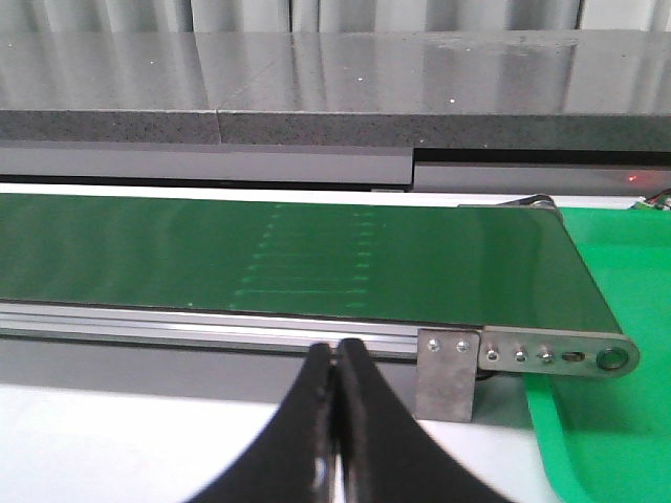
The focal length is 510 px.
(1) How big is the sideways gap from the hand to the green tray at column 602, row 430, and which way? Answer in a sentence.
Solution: The side offset from the fingertips to the green tray at column 602, row 430 works out to 153 mm to the right.
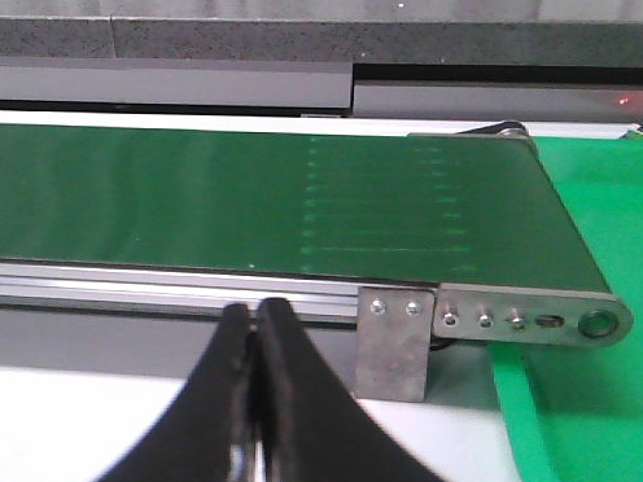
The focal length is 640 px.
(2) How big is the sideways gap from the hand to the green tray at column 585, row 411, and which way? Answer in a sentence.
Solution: The side offset from the fingertips to the green tray at column 585, row 411 works out to 153 mm to the right.
